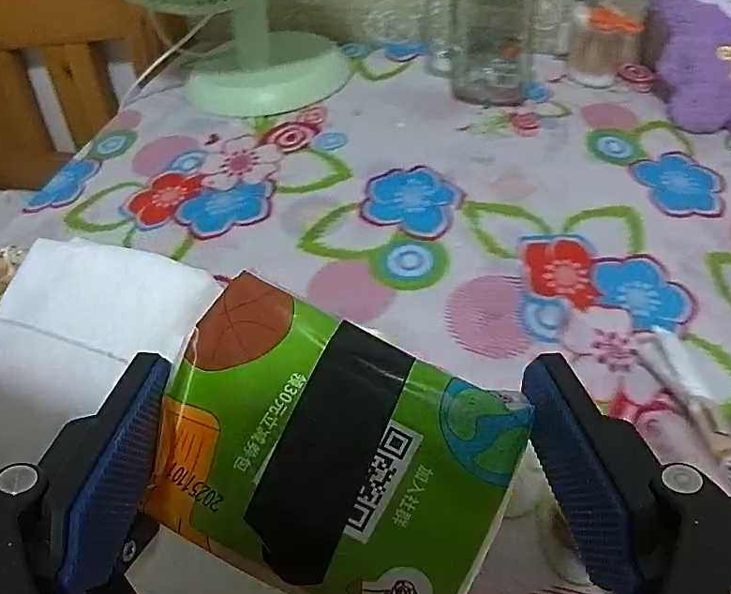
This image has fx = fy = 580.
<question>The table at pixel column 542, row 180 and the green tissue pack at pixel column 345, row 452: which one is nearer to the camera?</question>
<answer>the green tissue pack</answer>
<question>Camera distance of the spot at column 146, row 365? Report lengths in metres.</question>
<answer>0.108 metres from the camera.</answer>
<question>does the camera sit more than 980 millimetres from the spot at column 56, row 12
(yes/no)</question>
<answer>no</answer>
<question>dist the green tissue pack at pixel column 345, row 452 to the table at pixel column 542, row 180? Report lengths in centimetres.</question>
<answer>It comes to 36.6 centimetres.</answer>
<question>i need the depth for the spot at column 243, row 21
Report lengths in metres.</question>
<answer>I'd say 0.509 metres.</answer>
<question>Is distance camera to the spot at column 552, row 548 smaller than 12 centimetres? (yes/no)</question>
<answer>no</answer>
